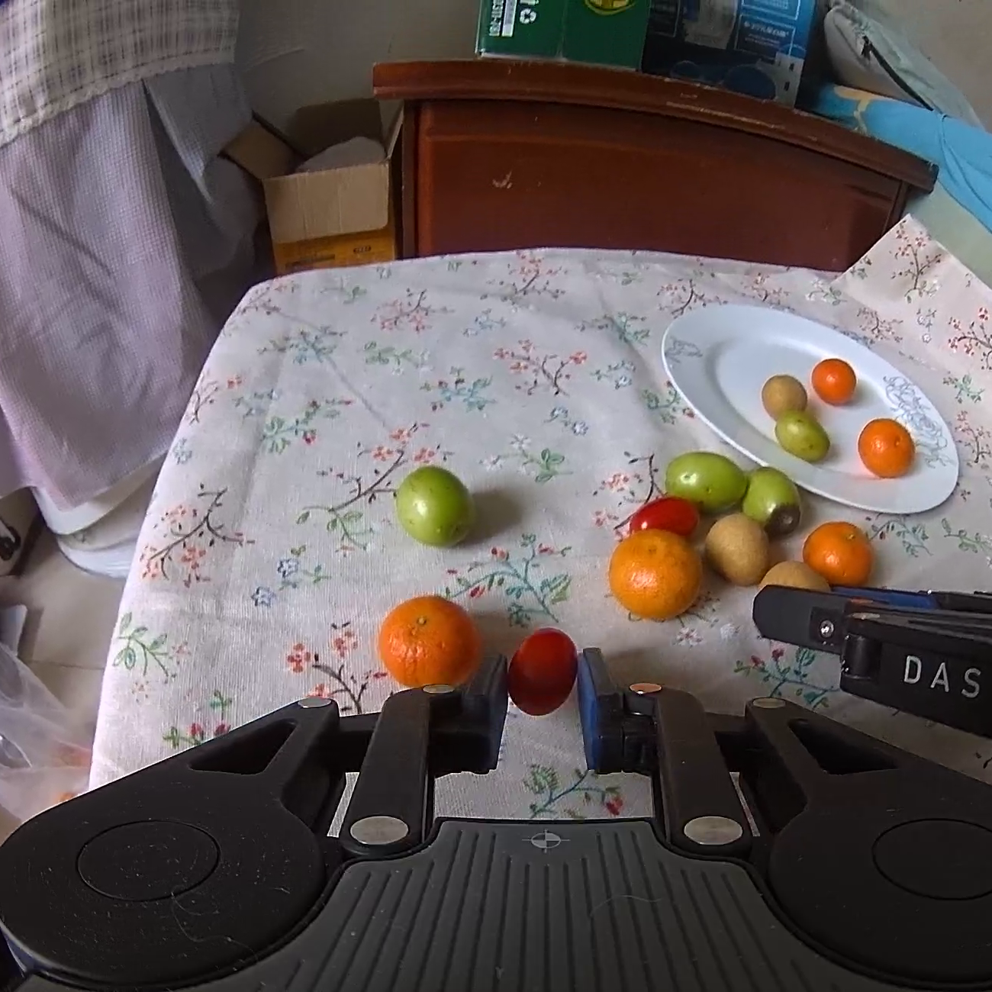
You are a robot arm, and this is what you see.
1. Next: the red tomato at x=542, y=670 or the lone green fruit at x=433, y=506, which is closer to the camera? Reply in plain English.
Between the lone green fruit at x=433, y=506 and the red tomato at x=542, y=670, the nearer to the camera turns out to be the red tomato.
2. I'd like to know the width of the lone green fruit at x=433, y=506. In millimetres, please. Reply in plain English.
The lone green fruit at x=433, y=506 is roughly 33 mm across.
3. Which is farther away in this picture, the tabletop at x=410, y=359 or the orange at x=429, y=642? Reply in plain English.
Given the tabletop at x=410, y=359 and the orange at x=429, y=642, the farther one from the lens is the tabletop.
